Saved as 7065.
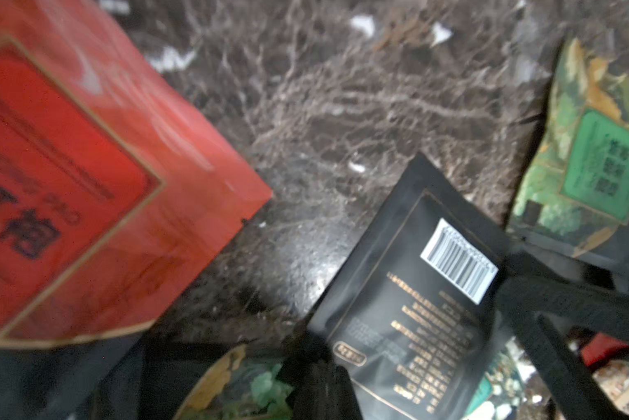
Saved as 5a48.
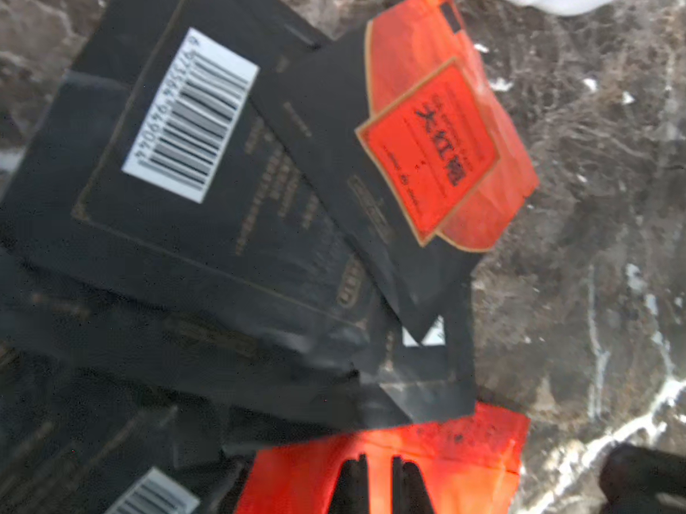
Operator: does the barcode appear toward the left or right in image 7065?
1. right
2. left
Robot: 1. right
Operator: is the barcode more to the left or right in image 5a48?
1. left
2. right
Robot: 1. left
